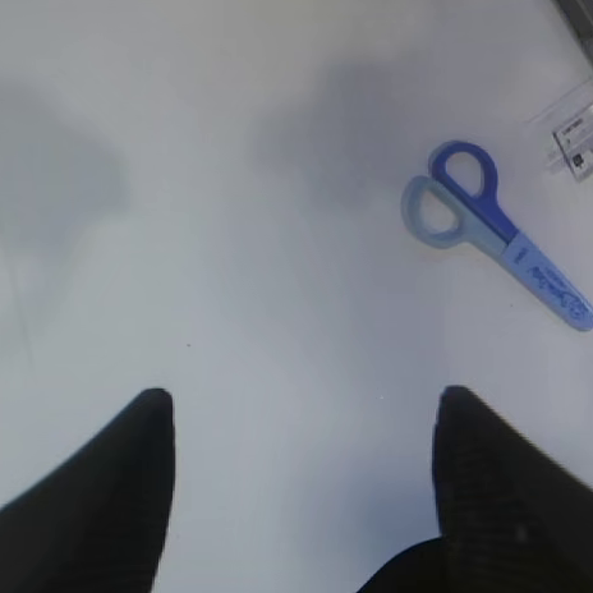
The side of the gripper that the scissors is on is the right.
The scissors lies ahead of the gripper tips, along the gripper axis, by 18.4 cm.
